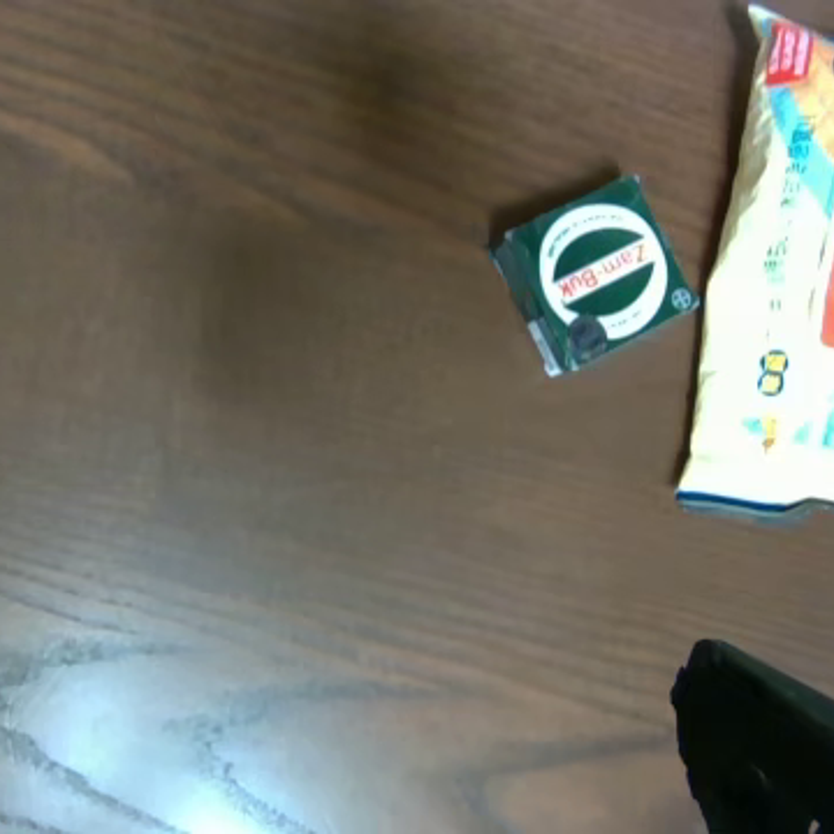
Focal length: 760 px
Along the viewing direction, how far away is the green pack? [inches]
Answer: About 12.0in
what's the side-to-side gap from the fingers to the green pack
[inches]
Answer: Right by 4.5in
